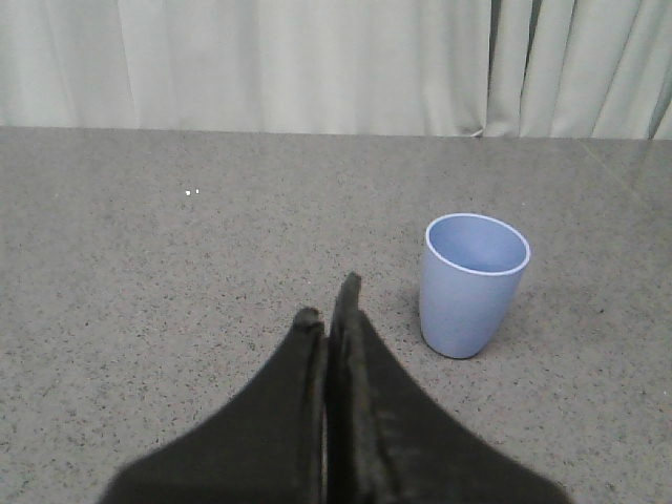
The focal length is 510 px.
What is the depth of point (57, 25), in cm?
67.1
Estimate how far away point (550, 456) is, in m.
0.37
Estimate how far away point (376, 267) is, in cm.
53.1
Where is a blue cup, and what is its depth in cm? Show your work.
Position in the image: (477, 257)
Edges: (465, 357), (481, 215)
Apparent span = √((481 − 465)² + (357 − 215)²) = 143 px
Physical span ≈ 11.8 cm
Distance = focal length × physical span / apparent span = 510 × 11.8 / 143 = 42.1 cm
